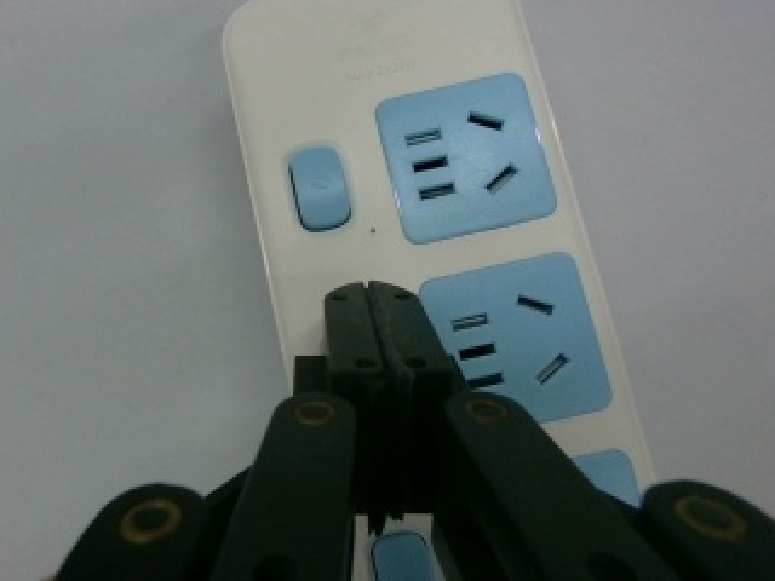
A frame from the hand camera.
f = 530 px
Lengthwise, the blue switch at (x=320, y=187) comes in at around 2cm.
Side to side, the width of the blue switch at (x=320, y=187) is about 1cm.
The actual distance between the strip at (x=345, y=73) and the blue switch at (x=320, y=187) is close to 3cm.
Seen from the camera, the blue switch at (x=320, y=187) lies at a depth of 12cm.
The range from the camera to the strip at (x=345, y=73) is 12cm.
